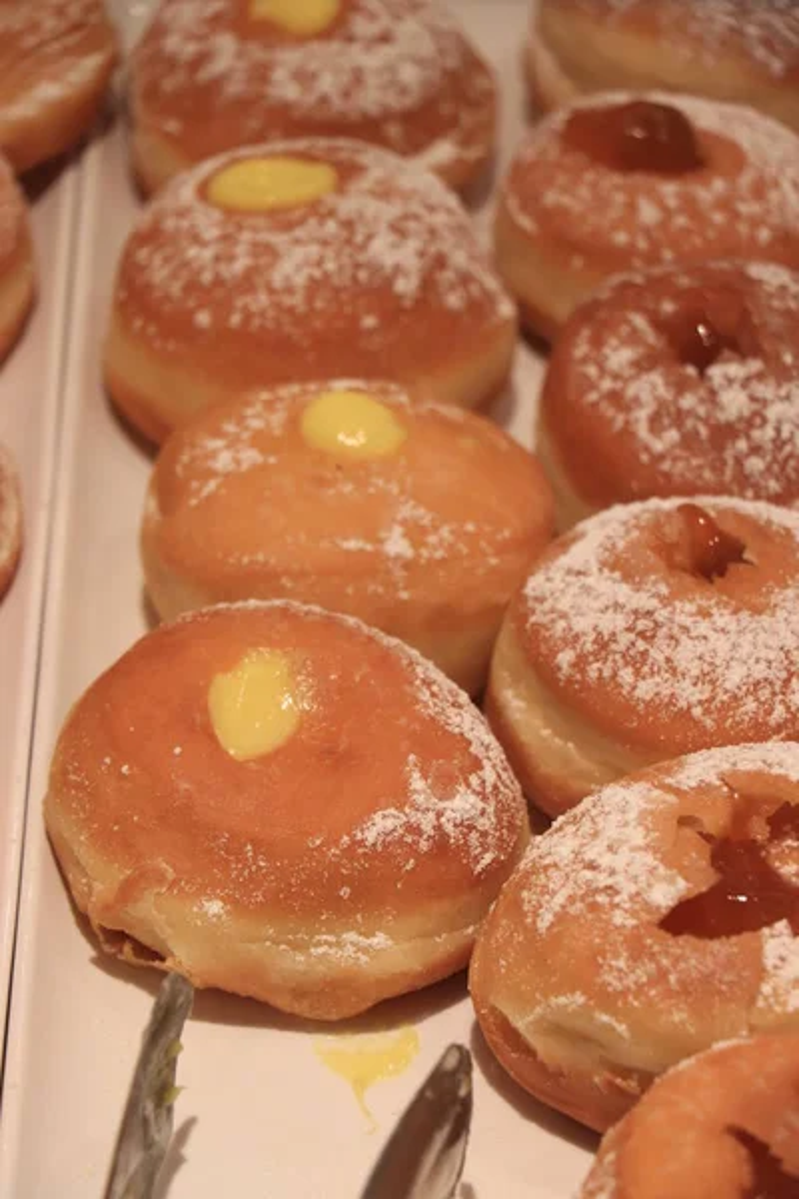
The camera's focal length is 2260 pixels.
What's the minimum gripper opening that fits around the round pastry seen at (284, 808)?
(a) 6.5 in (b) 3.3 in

(b) 3.3 in

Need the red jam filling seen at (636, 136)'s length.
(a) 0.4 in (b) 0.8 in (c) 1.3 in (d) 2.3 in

(c) 1.3 in

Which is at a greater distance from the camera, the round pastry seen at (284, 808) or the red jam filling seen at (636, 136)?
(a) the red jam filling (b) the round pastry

(a) the red jam filling

